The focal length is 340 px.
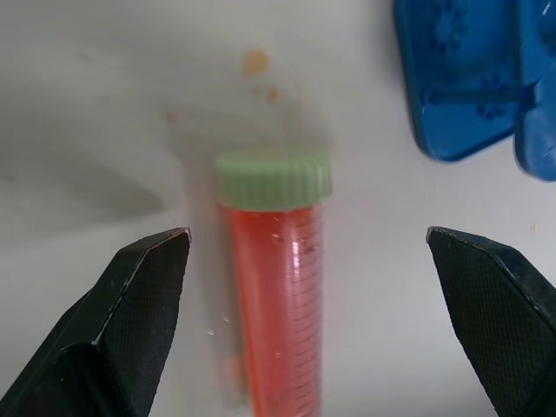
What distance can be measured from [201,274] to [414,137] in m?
0.095

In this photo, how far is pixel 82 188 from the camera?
0.098 metres

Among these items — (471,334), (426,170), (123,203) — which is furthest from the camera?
(426,170)

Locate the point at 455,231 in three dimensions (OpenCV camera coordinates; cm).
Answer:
(4.8, 0.6, 9.2)

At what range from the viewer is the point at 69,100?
9.1 centimetres

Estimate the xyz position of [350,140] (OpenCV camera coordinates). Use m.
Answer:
(0.026, -0.025, 0.123)

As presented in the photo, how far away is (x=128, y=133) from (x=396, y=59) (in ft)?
0.308

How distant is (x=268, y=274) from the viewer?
0.108 m

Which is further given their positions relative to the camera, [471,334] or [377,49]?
[377,49]

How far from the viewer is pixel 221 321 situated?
0.126 meters

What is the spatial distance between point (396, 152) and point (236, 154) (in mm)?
62

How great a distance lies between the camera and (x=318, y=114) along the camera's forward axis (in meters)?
0.117

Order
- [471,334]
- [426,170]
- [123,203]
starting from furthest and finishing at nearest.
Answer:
[426,170] → [123,203] → [471,334]

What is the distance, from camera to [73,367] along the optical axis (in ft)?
0.181

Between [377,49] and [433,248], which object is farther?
[377,49]

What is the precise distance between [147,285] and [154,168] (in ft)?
0.143

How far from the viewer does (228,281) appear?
0.122 metres

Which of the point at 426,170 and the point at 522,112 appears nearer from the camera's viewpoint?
the point at 522,112

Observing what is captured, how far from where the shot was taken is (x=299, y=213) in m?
0.106

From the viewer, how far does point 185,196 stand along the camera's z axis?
0.109m

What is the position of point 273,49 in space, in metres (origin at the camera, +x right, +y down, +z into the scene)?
(-0.001, -0.050, 0.106)

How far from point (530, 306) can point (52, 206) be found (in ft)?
0.382

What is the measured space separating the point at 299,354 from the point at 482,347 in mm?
63
